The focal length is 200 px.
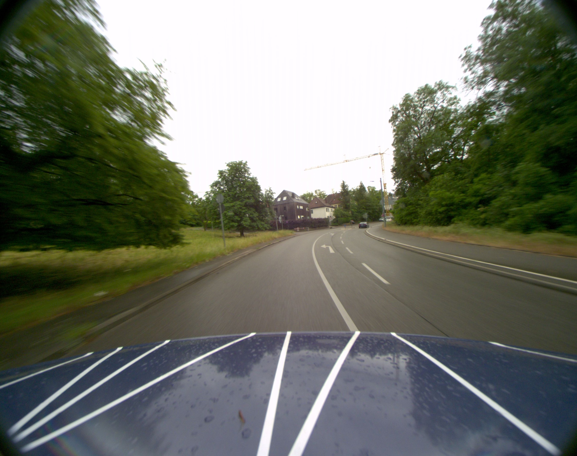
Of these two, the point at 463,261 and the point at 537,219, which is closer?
the point at 463,261

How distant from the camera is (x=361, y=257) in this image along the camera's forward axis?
34.0 ft

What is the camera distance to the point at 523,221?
10644 millimetres

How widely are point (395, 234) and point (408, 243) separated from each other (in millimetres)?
9075

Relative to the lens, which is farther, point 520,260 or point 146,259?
point 146,259

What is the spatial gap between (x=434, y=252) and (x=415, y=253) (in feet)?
3.05

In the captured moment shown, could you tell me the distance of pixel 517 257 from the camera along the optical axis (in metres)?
7.53

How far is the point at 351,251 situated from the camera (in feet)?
41.6

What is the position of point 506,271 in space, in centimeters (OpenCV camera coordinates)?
(656, 123, 614)

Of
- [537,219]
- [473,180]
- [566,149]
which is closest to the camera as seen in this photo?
[537,219]

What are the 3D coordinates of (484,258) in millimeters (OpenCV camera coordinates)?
(7591, 1110, 7884)

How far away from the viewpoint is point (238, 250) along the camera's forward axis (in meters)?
14.0

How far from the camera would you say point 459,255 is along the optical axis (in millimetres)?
8838

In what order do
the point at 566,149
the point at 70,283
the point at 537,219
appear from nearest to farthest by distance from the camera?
1. the point at 70,283
2. the point at 537,219
3. the point at 566,149

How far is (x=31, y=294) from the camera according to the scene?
22.5ft

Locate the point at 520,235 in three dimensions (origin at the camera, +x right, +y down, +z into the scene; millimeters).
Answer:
(11786, 274, 10339)

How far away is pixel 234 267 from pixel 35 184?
651 cm

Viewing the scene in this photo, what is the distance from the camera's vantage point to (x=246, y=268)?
8519 mm

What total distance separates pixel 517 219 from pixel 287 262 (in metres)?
13.0

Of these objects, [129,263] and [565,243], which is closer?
[565,243]

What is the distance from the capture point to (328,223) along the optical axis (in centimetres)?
5875

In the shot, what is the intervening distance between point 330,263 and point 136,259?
12.0 m

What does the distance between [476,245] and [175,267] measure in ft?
47.0
